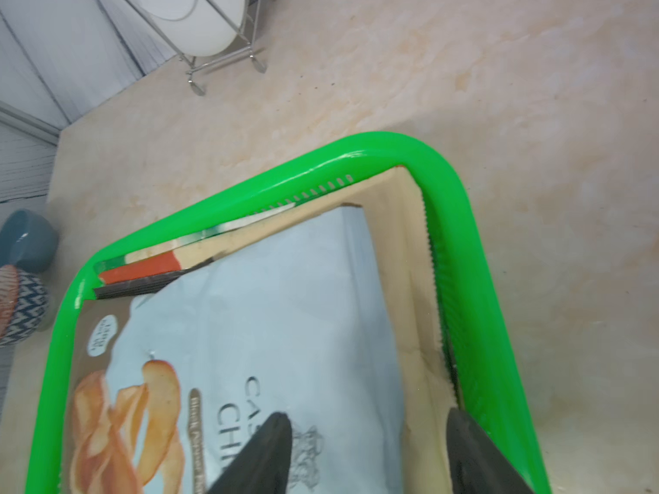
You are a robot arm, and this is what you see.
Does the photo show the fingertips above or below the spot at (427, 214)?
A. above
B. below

B

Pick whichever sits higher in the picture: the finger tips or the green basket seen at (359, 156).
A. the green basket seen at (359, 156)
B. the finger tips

A

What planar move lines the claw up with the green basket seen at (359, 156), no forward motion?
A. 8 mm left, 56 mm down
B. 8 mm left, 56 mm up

B

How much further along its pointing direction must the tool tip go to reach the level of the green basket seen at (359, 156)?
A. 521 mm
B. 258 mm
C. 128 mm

C

